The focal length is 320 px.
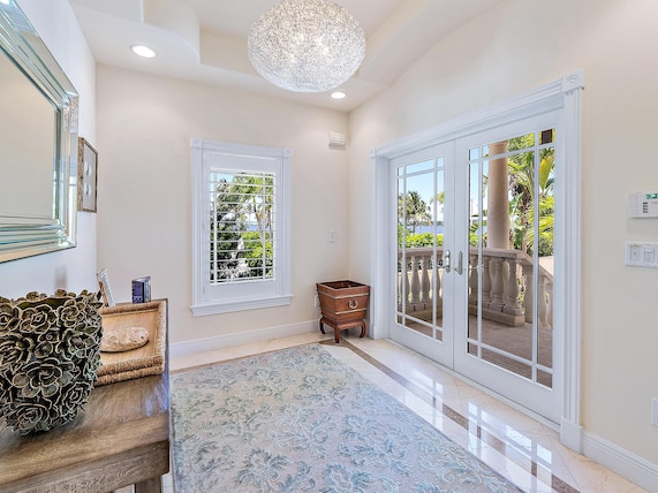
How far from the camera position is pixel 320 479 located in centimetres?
163

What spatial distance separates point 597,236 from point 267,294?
2.85m

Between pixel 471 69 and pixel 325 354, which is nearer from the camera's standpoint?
pixel 471 69

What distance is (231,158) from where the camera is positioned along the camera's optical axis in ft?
10.9

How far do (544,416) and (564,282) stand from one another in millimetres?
936

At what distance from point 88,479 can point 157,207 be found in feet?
8.95

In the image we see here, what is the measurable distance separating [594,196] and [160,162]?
3.29 m

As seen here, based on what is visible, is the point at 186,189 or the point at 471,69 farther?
the point at 186,189

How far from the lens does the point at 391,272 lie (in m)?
3.66

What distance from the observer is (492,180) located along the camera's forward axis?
99.3 inches

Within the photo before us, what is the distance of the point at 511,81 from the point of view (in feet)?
7.29

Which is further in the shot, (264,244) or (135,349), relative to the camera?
(264,244)

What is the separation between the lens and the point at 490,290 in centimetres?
258

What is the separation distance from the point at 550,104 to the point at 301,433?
2560 mm

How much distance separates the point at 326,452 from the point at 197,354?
190cm

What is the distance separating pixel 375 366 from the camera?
2.98 meters

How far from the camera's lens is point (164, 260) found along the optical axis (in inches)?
120

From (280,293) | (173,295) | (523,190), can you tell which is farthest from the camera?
(280,293)

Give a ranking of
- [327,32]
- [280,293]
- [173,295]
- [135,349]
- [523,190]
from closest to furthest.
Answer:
[135,349] → [327,32] → [523,190] → [173,295] → [280,293]

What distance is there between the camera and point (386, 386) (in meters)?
2.62

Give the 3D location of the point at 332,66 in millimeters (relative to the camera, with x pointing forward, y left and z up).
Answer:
(2098, -18, 1164)

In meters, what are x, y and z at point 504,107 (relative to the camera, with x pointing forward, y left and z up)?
(2.26, -1.19, 0.95)

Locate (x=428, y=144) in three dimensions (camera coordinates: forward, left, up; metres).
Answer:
(3.03, -0.91, 0.94)
